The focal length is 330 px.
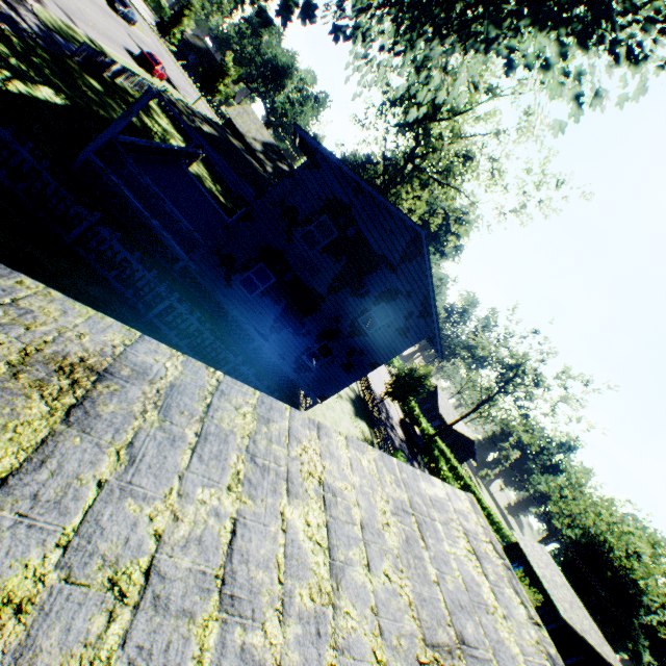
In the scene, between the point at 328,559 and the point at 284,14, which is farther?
the point at 284,14

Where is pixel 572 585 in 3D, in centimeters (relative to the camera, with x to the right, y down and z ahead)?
(4151, 4367, 5762)

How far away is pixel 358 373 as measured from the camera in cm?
1812

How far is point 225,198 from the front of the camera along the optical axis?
31.9 meters

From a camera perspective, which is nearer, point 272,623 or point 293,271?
point 272,623

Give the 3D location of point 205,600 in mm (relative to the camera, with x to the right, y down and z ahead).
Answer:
(-607, 1275, 1585)

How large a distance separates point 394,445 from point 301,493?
33.6 m

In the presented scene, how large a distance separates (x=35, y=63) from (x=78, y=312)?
2109 centimetres

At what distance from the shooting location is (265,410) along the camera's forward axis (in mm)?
2996

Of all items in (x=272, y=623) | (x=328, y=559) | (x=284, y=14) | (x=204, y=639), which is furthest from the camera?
(x=284, y=14)

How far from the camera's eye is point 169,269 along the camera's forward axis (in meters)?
14.8

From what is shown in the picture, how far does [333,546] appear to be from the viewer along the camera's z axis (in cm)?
228

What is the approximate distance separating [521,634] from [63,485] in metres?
3.54

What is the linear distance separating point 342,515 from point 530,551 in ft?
173

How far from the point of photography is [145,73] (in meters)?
32.4

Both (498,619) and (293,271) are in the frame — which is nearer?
(498,619)

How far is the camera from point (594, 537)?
190 feet

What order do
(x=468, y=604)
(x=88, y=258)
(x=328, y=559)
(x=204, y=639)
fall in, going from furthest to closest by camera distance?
1. (x=88, y=258)
2. (x=468, y=604)
3. (x=328, y=559)
4. (x=204, y=639)

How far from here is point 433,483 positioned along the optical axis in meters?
3.82

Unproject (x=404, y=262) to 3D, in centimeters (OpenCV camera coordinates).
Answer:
(335, -330, 1563)

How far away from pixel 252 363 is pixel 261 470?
48.5 ft

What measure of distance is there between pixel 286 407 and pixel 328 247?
496 inches

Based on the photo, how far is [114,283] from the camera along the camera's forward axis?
35.5 feet
